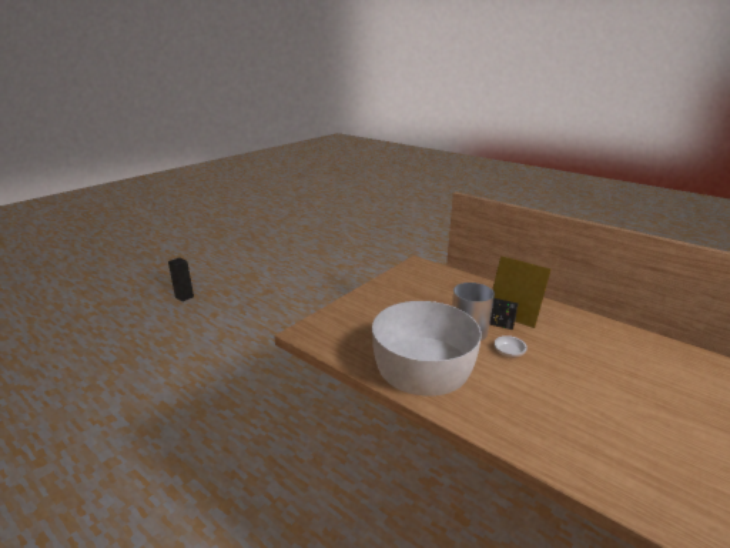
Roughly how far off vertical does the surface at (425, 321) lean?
approx. 8 deg
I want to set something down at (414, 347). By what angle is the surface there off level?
approx. 0 deg
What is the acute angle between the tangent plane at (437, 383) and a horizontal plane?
approx. 80 deg
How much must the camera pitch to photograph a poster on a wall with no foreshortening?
approx. 27 deg
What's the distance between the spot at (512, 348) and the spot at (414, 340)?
approx. 21.6 centimeters
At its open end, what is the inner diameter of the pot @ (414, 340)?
approx. 21.3 centimeters
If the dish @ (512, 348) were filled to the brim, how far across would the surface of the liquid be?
approx. 6.0 centimeters
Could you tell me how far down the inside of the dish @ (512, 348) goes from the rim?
approx. 1.4 centimeters
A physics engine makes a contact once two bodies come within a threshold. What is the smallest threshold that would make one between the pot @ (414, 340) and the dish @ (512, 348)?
approx. 6.4 centimeters
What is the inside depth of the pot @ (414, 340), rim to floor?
approx. 8.8 centimeters
